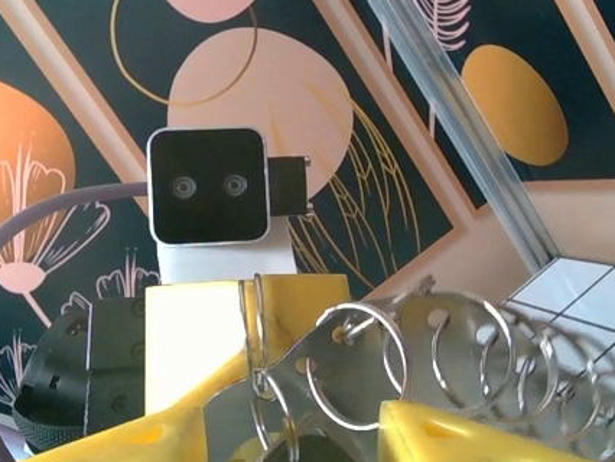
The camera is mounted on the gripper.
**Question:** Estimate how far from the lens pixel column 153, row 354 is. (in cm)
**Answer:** About 12.5 centimeters.

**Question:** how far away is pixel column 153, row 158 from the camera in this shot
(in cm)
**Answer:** Depth: 19.6 centimeters.

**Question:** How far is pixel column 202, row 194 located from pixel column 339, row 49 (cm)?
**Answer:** Just about 64.0 centimeters.

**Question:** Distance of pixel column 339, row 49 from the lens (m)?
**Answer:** Its depth is about 0.787 meters.

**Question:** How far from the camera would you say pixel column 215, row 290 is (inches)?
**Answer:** 4.7 inches from the camera.

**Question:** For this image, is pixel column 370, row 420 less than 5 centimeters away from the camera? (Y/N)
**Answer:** N

